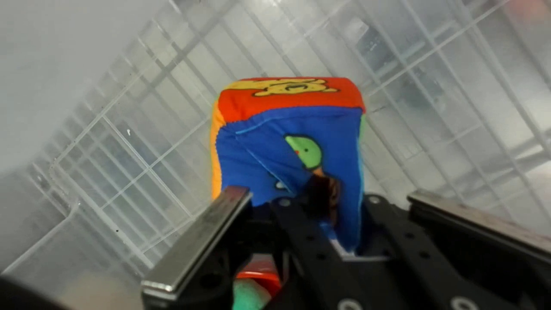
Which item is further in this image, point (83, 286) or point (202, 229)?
point (83, 286)

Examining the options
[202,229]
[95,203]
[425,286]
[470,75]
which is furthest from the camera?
[95,203]

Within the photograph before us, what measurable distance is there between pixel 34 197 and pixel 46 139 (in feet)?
0.21

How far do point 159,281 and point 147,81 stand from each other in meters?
0.21

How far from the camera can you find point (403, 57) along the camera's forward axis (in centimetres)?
21.0

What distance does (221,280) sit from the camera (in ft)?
0.29

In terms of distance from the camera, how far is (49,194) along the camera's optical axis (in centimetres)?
31.9

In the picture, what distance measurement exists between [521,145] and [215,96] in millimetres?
220

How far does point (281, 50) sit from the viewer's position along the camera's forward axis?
8.84 inches

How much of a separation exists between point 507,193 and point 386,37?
143 mm

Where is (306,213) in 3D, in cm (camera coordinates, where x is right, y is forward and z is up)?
(1.2, 12.6, -2.3)

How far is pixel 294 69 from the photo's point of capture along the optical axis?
22.8cm

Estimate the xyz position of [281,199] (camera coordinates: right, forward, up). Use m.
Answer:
(0.002, 0.128, -0.018)

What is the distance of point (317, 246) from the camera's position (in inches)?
3.69

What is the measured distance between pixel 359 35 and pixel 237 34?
0.09 meters

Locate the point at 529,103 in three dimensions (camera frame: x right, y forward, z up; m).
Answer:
(0.163, 0.205, 0.034)

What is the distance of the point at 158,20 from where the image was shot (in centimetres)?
23.5

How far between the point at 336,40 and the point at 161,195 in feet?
0.67

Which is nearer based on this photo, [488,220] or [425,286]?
[425,286]

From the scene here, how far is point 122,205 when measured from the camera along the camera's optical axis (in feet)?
1.01

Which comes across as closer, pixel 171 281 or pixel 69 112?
pixel 171 281

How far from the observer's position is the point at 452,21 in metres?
0.20

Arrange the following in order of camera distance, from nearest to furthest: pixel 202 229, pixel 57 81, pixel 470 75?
1. pixel 202 229
2. pixel 470 75
3. pixel 57 81
